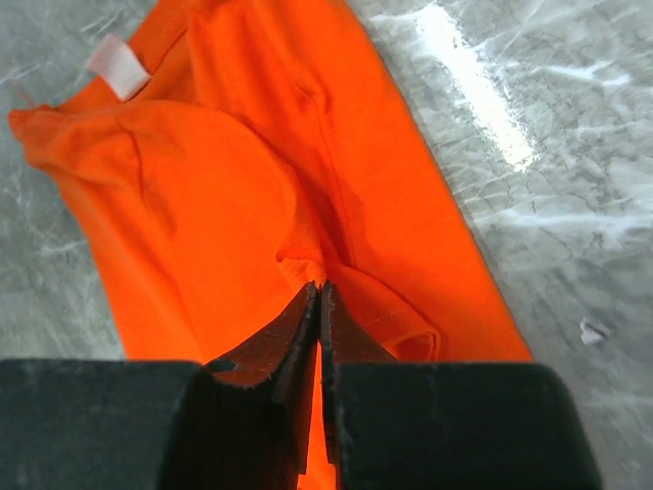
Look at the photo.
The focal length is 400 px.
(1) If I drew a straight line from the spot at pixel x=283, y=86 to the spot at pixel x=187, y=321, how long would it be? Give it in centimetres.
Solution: Approx. 13.4 cm.
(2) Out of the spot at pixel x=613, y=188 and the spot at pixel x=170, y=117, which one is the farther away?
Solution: The spot at pixel x=170, y=117.
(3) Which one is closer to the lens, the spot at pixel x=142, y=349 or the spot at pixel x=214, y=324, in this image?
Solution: The spot at pixel x=214, y=324.
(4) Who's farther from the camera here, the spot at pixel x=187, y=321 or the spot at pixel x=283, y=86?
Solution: The spot at pixel x=187, y=321.
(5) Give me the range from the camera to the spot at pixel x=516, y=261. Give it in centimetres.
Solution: Approx. 16.0 cm.
